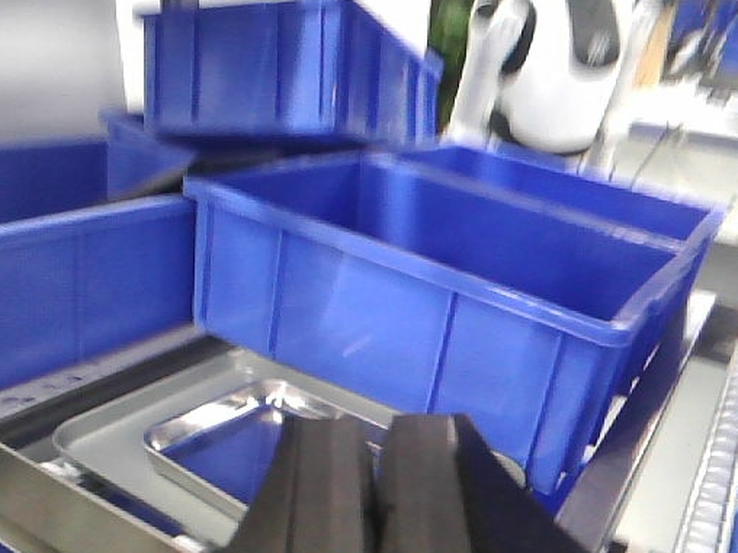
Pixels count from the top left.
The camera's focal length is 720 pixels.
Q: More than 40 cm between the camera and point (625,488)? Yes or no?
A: Yes.
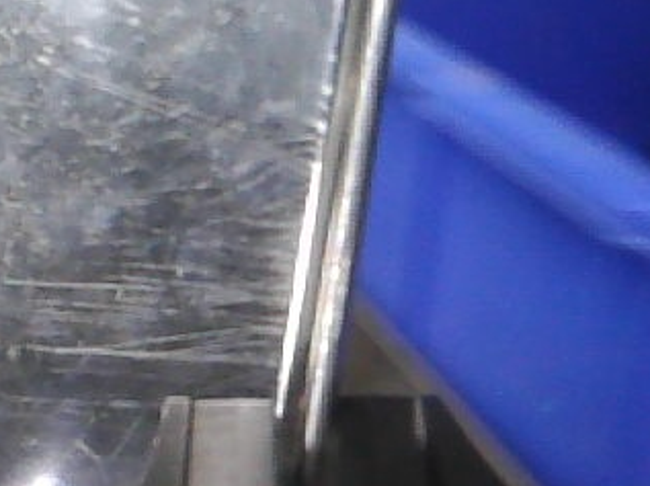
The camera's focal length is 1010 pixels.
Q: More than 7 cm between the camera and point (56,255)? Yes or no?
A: Yes.
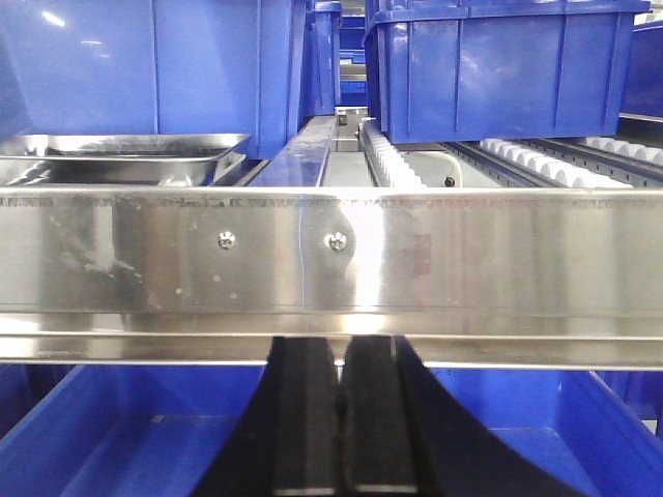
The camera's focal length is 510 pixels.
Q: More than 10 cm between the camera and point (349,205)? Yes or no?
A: Yes.
